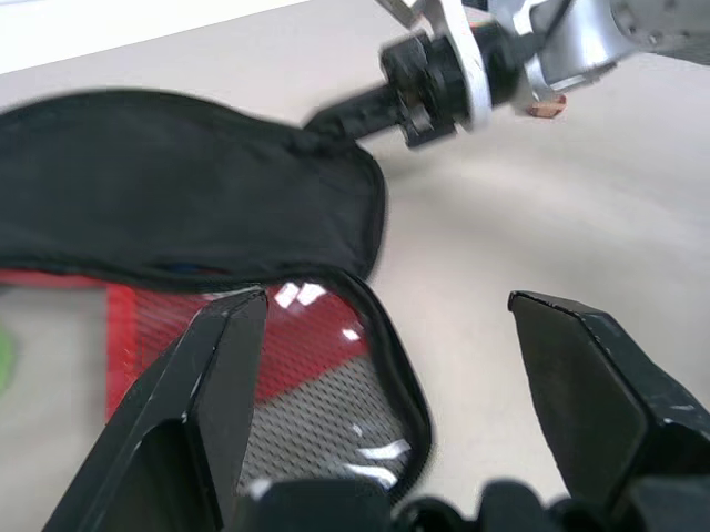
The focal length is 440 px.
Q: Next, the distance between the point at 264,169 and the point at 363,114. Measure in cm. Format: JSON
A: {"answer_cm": 7.9}
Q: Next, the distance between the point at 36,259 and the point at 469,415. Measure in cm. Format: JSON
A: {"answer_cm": 23.9}
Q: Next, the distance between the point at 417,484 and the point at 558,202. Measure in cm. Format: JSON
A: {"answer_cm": 24.1}
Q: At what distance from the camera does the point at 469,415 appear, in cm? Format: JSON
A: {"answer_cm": 20.2}
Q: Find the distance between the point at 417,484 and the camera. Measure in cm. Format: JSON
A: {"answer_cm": 18.0}
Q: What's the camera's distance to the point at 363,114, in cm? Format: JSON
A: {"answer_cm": 29.7}
